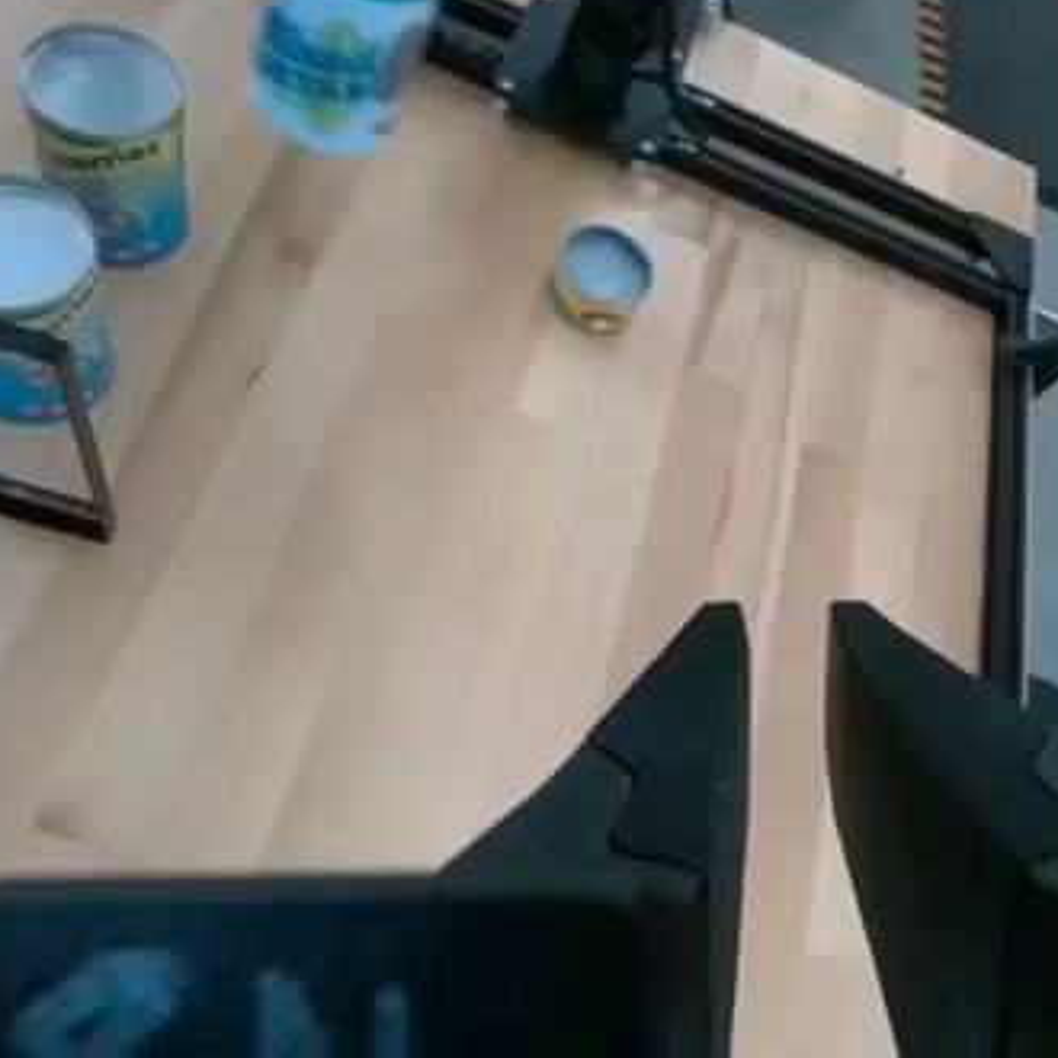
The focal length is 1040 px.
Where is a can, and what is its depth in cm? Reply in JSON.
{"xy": [100, 84], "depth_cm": 46.9}
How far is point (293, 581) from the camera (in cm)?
54.2
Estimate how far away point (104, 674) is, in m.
0.491
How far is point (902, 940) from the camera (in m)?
0.080
